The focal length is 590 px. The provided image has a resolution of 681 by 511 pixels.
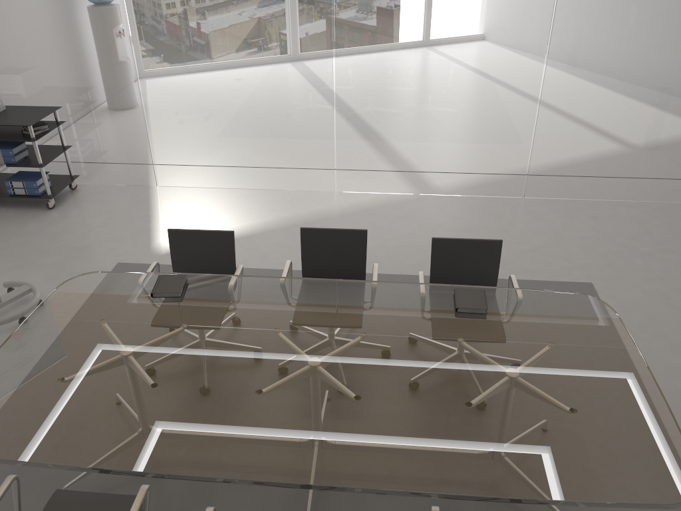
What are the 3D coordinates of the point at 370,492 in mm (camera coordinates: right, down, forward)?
(110, 862, 2145)

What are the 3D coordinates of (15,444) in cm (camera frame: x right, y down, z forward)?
(-128, 75, 232)

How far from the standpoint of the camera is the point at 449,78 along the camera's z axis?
5.35 meters

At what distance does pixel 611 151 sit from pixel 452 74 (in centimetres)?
169

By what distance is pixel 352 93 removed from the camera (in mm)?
5494

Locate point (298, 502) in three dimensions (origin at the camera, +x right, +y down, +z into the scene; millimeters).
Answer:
(-209, 1219, 2917)

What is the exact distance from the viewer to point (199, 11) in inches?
206

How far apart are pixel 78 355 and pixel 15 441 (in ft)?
1.70

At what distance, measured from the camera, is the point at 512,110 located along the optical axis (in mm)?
5442

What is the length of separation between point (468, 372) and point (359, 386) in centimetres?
50

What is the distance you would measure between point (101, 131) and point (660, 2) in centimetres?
522

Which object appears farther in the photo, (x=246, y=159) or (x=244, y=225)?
(x=246, y=159)

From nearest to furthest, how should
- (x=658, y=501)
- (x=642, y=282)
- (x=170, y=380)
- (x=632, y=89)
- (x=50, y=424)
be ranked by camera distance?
(x=658, y=501)
(x=50, y=424)
(x=170, y=380)
(x=642, y=282)
(x=632, y=89)

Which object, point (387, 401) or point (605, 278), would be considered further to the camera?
point (605, 278)

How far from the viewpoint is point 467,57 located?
5.24 meters

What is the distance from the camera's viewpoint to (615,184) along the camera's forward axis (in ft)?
18.8

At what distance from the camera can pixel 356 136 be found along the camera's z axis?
5.71m

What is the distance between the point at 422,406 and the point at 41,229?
170 inches

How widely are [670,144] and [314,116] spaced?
3.32 metres

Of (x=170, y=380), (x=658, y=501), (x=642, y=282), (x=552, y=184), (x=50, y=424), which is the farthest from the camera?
(x=552, y=184)

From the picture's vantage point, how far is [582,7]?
16.2ft

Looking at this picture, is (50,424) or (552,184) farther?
(552,184)

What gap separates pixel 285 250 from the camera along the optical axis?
5.03 metres
